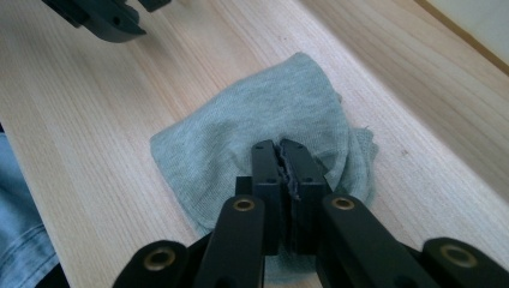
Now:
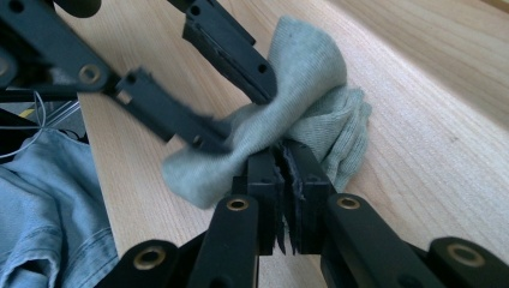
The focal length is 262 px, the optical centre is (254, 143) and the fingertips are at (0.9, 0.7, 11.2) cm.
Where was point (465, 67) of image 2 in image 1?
[416, 83]
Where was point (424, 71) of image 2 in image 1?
[382, 84]
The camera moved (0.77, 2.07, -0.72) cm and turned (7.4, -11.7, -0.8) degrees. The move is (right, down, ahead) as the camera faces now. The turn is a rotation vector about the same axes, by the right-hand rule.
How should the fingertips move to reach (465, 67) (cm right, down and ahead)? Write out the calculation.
In image 1: (416, 83)
Lens distortion: small
With the camera's turn undone = (416, 83) rotated by (-7.4, 11.7, 0.8) degrees = (498, 114)
Parallax in y = 114 − 67 = 47 px
Pixels from centre = 114 − 143 = -29 px
Depth = (focal length × move down − pixels from centre × move ahead) ÷ parallax = (262 × 2.07 − (-29) × (-0.72)) ÷ 47 = (542.34 − 20.88) ÷ 47 = 521.46 ÷ 47 = 11.1 cm
Right of the camera ≈ 9.1 cm
Down from the camera ≈ -3.3 cm
Offset = (right, down, depth) − fingertips = (9.1, -3.3, 11.1) − (0.9, 0.7, 11.2) = (8.2, -4.0, -0.1) cm
Between the fingers? no
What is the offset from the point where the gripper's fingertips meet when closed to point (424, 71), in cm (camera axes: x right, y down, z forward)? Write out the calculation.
In image 1: (382, 84)
Lens distortion: small
With the camera's turn undone = (382, 84) rotated by (-7.4, 11.7, 0.8) degrees = (454, 116)
Parallax in y = 116 − 71 = 45 px
Pixels from centre = 116 − 143 = -27 px
Depth = (focal length × move down − pixels from centre × move ahead) ÷ parallax = (262 × 2.07 − (-27) × (-0.72)) ÷ 45 = (542.34 − 19.44) ÷ 45 = 522.9 ÷ 45 = 11.6 cm
Right of the camera = (x − centre x) × depth ÷ focal length = (424 − 254) × 11.6 ÷ 262 = 7.5 cm
Down from the camera = (y − centre y) × depth ÷ focal length = (71 − 143) × 11.6 ÷ 262 = -3.2 cm
Offset = (right, down, depth) − fingertips = (7.5, -3.2, 11.6) − (0.9, 0.7, 11.2) = (6.6, -3.9, 0.4) cm
Between the fingers? no
